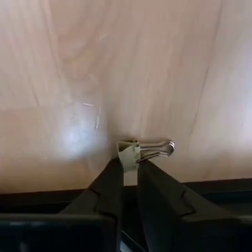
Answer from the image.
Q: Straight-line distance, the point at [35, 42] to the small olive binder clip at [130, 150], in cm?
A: The distance is about 5.6 cm.
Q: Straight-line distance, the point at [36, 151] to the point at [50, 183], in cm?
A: The distance is about 2.5 cm.
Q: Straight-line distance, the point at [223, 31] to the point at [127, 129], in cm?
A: The distance is about 4.6 cm.
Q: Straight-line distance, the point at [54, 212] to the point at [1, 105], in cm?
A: The distance is about 6.4 cm.
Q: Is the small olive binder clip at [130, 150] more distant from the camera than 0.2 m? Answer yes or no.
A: no
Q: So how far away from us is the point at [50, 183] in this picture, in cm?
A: About 11.3 cm.
